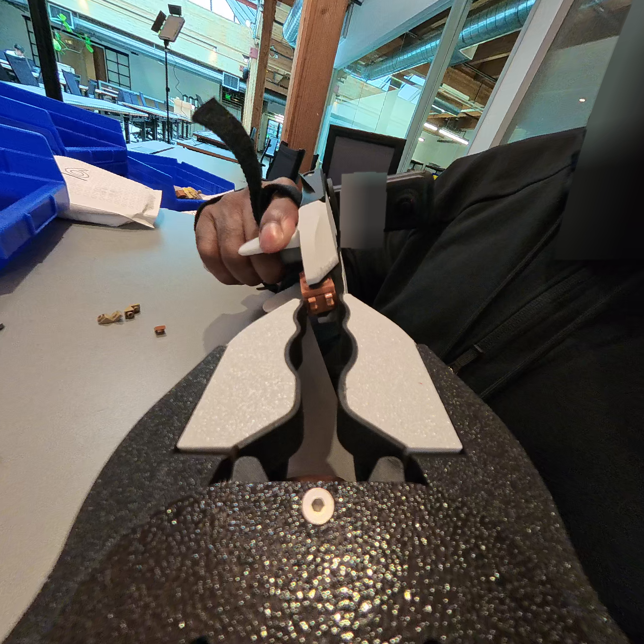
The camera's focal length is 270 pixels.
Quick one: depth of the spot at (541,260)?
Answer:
20.9 cm
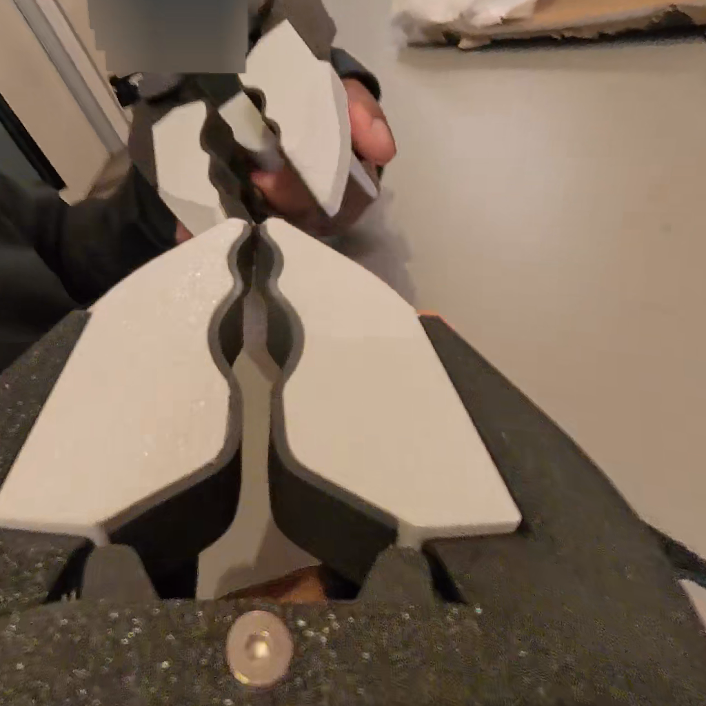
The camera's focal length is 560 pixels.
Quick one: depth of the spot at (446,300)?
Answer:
25.5 cm
